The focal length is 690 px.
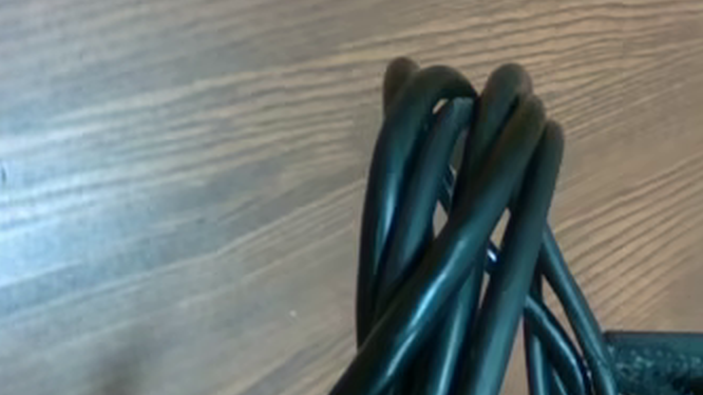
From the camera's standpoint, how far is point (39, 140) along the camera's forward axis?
0.362 metres

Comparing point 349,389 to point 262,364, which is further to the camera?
point 262,364

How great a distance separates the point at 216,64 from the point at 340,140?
8.5 cm

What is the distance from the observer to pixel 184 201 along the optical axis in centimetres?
38.7

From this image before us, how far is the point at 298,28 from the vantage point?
0.436 m

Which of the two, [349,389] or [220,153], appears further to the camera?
[220,153]

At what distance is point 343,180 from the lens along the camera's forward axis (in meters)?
0.430

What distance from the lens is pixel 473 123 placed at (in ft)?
0.311

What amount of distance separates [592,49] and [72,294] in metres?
0.420

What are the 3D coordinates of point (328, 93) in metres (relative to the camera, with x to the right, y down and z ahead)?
(-0.013, -0.064, 0.437)

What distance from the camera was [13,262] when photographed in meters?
0.346

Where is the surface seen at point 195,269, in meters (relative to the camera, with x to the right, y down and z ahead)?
(-0.084, 0.040, 0.383)

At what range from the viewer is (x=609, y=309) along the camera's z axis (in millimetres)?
508

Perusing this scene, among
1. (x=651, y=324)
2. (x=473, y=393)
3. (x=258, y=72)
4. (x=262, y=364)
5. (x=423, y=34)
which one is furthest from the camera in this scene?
(x=651, y=324)

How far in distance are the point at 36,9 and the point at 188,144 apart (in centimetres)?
9.8

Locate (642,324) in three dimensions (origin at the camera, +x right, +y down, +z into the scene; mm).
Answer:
(232, 100, 520)

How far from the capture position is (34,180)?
14.07 inches

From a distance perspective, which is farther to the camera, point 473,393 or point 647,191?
point 647,191

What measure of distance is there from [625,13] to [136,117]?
412 millimetres

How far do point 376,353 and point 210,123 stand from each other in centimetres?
34.2

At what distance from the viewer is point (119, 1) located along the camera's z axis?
393mm

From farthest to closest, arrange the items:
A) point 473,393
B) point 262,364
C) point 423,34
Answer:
point 423,34 → point 262,364 → point 473,393
